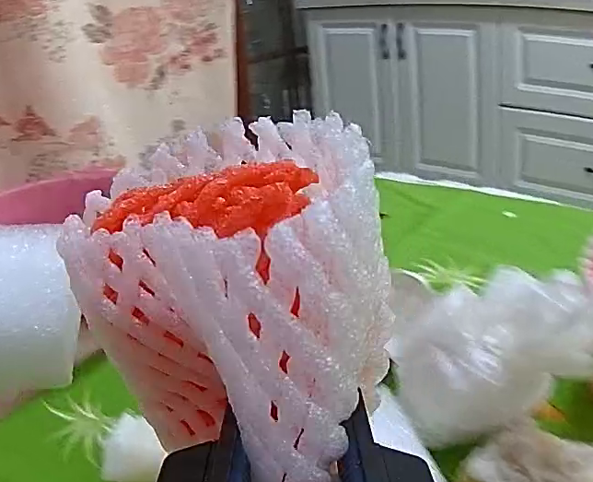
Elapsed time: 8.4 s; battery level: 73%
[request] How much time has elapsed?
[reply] The elapsed time is 8.4 s.
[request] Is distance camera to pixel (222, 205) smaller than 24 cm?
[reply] Yep
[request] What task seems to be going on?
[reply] Picking up foam netting with a gripper.
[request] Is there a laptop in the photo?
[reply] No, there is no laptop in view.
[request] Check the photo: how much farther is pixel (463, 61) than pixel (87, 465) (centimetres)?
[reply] 145.8
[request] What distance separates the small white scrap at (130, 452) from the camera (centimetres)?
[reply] 26.3
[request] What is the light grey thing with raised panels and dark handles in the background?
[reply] It is a set of kitchen-style cabinets with doors and drawers.
